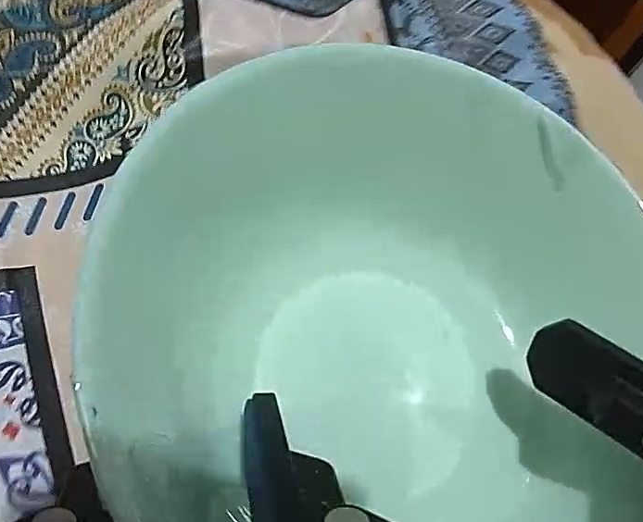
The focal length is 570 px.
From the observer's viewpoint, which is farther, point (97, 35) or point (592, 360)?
point (97, 35)

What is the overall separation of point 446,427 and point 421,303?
3.6 cm

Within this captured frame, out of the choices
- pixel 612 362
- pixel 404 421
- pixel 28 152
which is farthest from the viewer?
pixel 28 152

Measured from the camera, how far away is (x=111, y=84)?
0.193 m

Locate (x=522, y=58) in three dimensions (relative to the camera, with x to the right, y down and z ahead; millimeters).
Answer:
(104, -99, 261)

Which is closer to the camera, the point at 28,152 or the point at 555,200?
the point at 555,200

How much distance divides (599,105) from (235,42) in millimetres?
187

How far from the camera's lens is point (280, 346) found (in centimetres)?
14.2

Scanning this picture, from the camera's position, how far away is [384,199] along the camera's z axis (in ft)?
0.525

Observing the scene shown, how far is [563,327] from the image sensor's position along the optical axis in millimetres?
128

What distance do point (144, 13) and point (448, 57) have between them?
0.142 m

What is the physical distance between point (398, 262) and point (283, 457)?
8.1 cm

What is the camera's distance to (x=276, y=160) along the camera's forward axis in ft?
0.461

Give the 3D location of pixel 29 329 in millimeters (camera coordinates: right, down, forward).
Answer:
(-86, 20, 152)

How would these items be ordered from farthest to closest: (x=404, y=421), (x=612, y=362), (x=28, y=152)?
(x=28, y=152) > (x=404, y=421) > (x=612, y=362)

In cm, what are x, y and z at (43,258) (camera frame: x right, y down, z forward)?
(-8.7, -0.1, 16.5)

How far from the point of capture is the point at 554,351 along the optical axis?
0.425ft

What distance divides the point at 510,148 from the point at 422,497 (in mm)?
97

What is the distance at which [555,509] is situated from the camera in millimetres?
139

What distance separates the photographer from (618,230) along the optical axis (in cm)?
14.8

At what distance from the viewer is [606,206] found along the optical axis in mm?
149

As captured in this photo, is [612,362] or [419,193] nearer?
[612,362]

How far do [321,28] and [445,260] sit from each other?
123 mm
